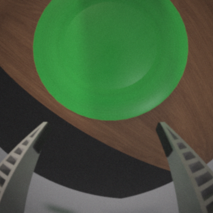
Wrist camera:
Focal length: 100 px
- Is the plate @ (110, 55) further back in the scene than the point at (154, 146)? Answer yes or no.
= no
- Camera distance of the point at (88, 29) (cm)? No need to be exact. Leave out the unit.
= 10
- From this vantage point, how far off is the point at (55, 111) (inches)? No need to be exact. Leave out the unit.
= 7
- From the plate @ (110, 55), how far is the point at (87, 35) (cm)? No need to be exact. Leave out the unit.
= 4
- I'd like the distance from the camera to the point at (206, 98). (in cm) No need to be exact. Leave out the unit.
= 14
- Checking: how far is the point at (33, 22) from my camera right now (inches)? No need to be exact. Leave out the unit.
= 4
